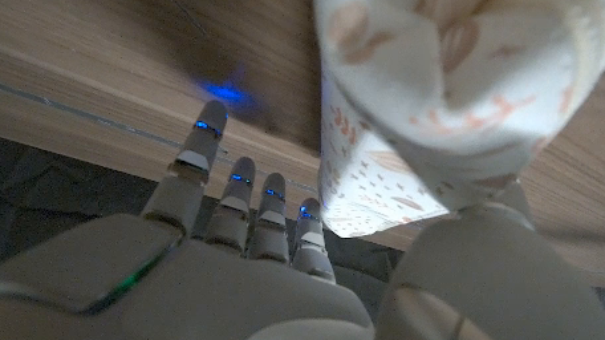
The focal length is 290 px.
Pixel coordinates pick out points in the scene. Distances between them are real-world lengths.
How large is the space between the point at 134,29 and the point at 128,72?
46 mm

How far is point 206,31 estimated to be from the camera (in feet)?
0.426

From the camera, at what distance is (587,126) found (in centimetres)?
12.1

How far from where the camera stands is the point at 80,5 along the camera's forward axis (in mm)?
137

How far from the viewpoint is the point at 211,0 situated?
113 mm

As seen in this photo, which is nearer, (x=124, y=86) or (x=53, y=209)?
(x=124, y=86)

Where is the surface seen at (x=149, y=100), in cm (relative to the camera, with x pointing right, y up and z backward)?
(-10.2, 4.3, -21.2)

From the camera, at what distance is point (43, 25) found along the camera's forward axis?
159 millimetres

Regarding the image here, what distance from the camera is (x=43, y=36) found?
0.552 ft

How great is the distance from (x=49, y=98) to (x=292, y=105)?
21.4 centimetres

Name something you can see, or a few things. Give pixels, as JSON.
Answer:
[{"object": "pen bag", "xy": [467, 63]}]

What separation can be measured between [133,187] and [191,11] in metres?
0.550

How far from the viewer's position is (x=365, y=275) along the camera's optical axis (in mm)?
701

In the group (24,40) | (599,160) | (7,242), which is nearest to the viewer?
(599,160)

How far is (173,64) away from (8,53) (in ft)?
0.384

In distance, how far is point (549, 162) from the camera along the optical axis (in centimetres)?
15.5

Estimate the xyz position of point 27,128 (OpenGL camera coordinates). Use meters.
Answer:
(-0.317, 0.043, -0.376)

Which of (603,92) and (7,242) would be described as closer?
(603,92)
